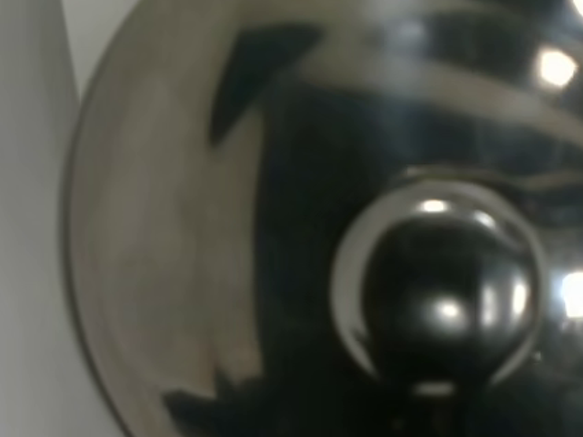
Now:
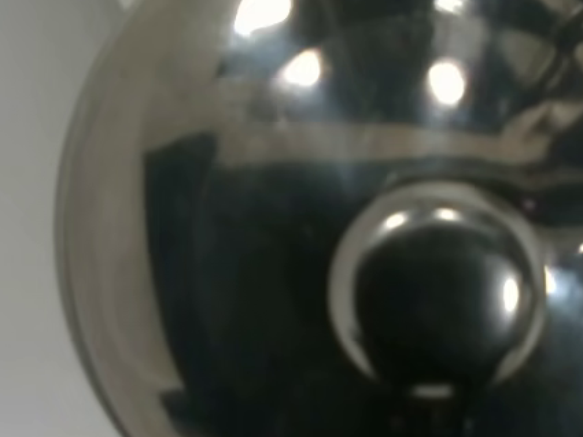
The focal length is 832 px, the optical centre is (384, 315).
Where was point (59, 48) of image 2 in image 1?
out of view
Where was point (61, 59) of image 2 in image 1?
out of view
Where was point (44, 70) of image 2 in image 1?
out of view
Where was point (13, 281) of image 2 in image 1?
out of view
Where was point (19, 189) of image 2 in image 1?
out of view
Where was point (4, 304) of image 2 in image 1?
out of view
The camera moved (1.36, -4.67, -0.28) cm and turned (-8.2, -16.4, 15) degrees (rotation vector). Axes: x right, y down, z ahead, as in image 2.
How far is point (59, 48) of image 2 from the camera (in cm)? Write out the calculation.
Same point in image 1: out of view, so can't triangulate
Estimated depth ≈ 28.2 cm
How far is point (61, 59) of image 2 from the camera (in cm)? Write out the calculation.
Same point in image 1: out of view, so can't triangulate
Estimated depth ≈ 28.3 cm
